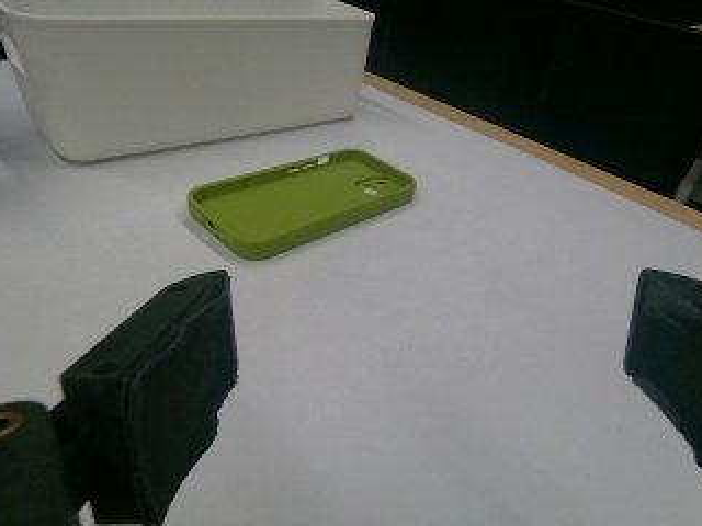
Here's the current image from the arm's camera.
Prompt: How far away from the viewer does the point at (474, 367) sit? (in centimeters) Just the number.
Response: 22.7

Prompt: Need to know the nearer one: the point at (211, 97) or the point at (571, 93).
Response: point at (211, 97)

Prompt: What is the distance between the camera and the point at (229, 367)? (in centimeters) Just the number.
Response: 9.1

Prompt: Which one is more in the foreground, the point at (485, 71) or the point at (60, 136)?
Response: point at (60, 136)

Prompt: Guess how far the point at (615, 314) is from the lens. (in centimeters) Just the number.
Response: 26.9

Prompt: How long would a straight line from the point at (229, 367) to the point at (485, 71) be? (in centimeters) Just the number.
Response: 163.2

